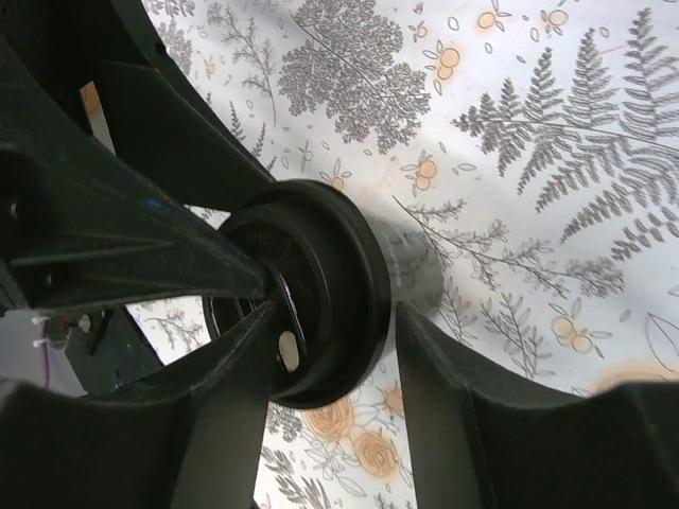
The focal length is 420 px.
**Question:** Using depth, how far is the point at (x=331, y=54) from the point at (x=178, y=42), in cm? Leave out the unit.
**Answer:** 17.3

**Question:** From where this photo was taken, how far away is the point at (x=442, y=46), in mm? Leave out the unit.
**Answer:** 225

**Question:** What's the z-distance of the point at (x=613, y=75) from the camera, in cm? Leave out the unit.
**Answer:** 18.1

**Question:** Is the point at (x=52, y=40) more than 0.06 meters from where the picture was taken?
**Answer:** Yes.

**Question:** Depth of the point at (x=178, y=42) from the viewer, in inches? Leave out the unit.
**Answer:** 14.2

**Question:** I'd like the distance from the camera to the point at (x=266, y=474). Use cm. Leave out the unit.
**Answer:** 30.5

